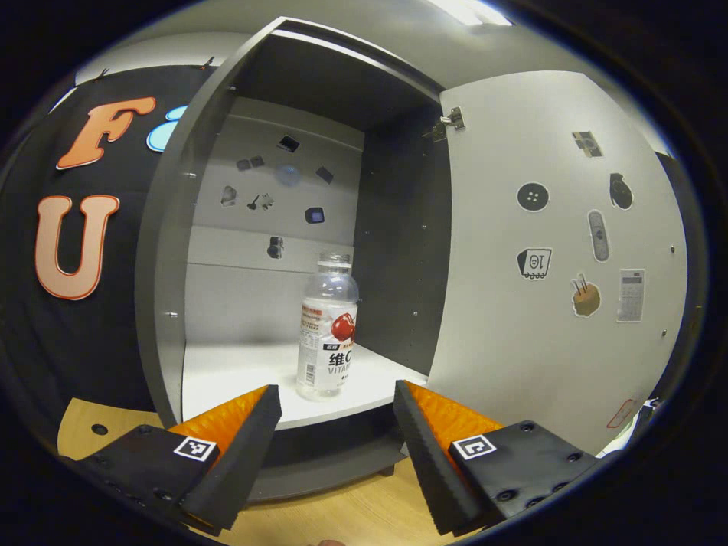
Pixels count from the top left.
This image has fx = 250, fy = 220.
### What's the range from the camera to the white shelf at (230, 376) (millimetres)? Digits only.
265

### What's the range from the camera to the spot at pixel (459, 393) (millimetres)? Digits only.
278

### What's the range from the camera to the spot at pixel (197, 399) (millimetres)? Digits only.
185

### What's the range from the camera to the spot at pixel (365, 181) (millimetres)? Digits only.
530

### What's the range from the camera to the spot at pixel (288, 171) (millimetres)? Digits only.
445

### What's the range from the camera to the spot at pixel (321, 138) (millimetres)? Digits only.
486

